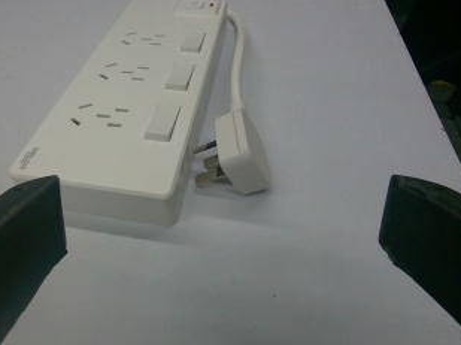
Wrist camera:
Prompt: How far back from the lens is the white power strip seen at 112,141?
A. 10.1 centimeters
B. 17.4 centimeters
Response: B.

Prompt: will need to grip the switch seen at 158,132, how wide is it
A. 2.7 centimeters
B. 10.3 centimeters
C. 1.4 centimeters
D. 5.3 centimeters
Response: C.

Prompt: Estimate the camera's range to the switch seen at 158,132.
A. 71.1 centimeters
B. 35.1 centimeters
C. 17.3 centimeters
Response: C.

